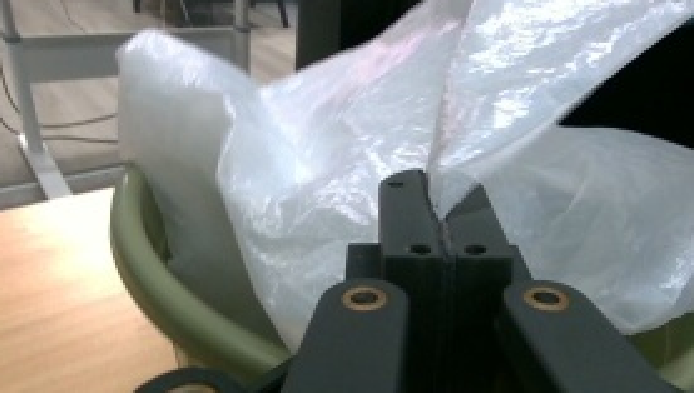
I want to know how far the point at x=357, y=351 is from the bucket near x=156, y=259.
0.104 m
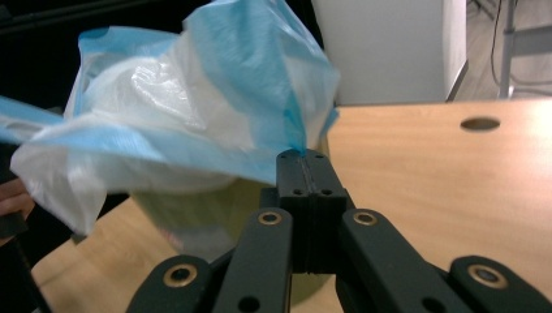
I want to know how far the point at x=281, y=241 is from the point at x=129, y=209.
0.557 m
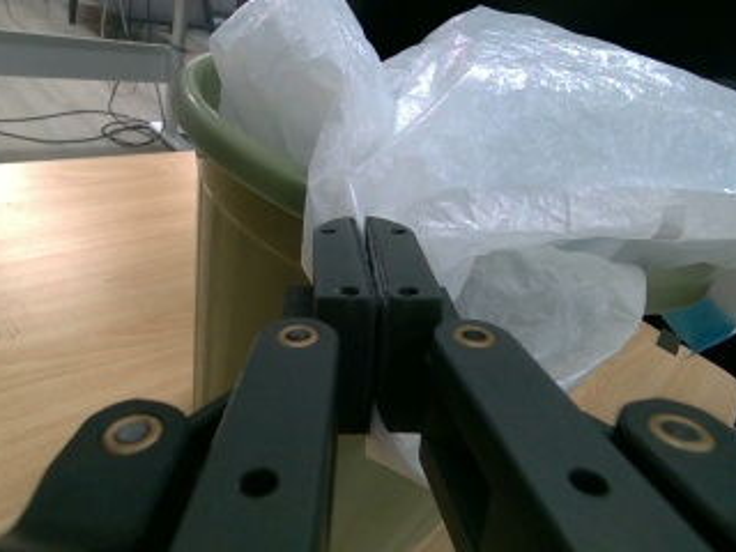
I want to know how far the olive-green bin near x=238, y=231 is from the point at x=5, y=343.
0.226 m
